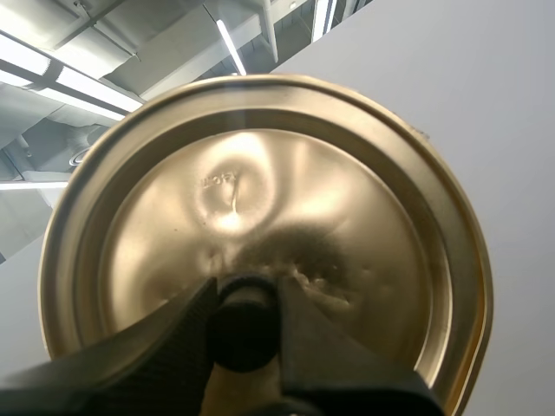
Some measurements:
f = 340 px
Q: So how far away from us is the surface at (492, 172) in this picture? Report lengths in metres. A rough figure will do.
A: ~0.3 metres
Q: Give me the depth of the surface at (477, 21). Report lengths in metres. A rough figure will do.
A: ~0.3 metres
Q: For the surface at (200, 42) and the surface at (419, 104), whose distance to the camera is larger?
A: The surface at (200, 42)
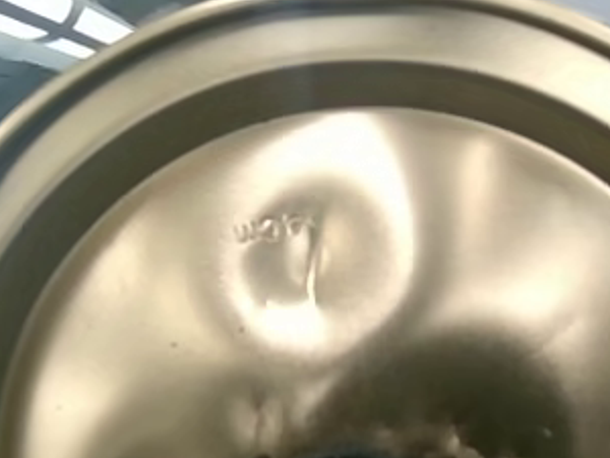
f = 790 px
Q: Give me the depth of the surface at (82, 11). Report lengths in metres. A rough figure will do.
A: ~2.1 metres
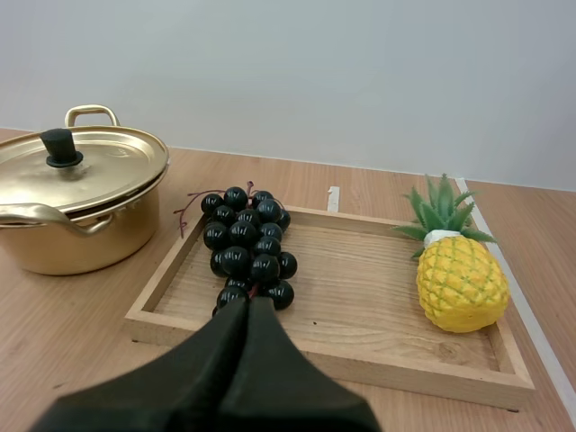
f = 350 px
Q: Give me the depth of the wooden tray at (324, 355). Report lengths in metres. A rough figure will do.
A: ~0.2 metres
